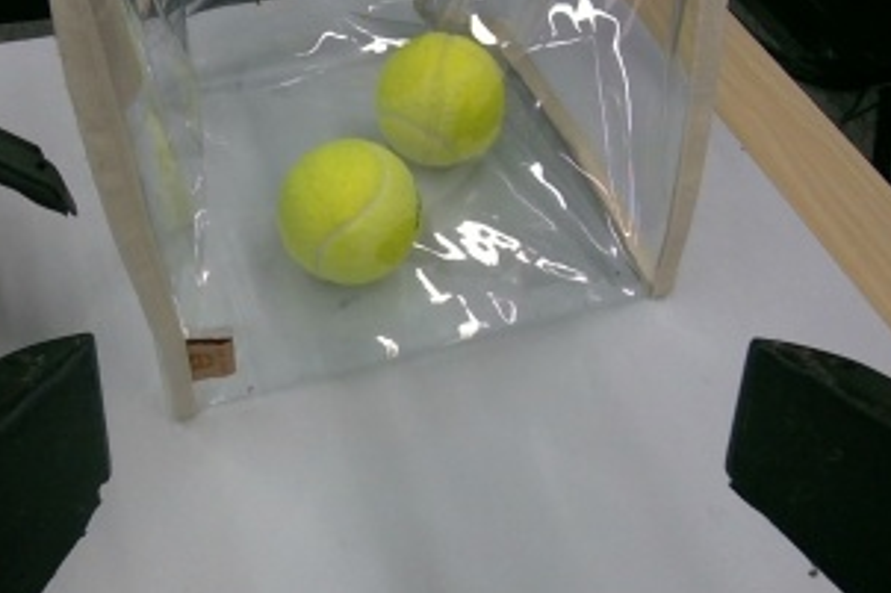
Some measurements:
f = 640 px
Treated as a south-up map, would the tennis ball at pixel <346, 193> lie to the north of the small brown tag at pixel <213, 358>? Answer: no
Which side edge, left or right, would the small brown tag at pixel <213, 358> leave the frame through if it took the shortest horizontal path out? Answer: left
